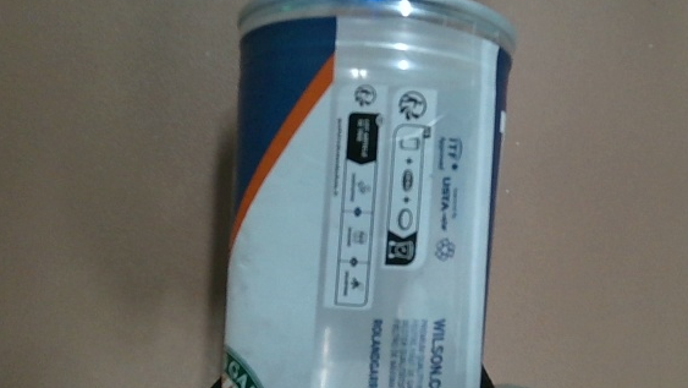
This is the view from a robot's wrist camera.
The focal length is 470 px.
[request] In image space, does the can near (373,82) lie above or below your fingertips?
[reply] Above.
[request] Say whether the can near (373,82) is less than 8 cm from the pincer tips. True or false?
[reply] False.
